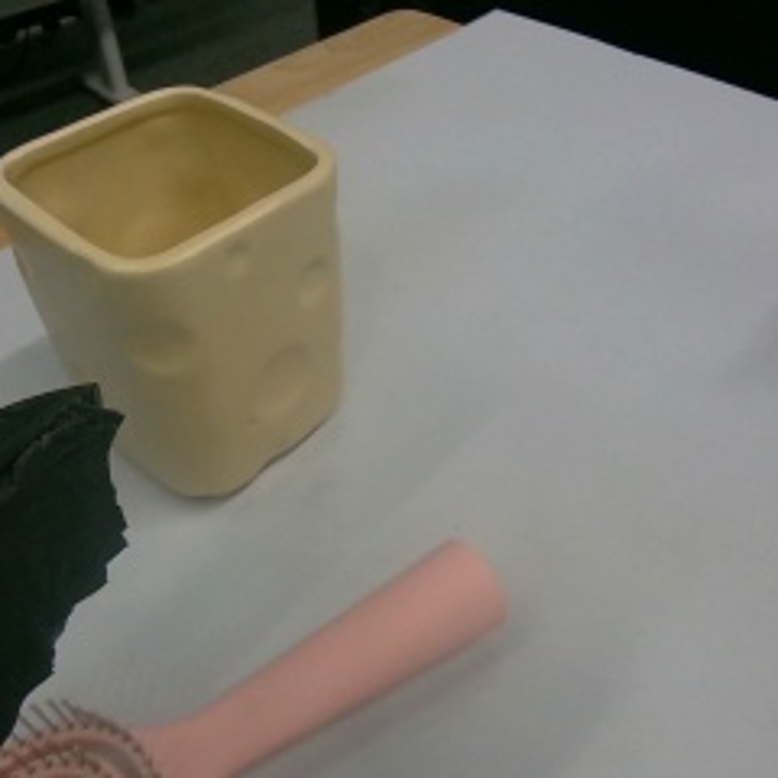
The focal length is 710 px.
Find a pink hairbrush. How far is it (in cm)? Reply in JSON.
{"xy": [436, 607], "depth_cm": 20.5}
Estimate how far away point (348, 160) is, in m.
0.419
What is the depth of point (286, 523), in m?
0.255
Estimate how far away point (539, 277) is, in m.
0.349
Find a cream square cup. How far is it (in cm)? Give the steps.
Position in the image: (163, 202)
Edge pixels: (128, 100), (279, 452)
Apparent size = sqrt((279 - 128)^2 + (452 - 100)^2) = 383 px
Physical size: about 12.9 cm
Depth = focal length * physical size / apparent size = 710 * 12.9 / 383 = 23.9 cm
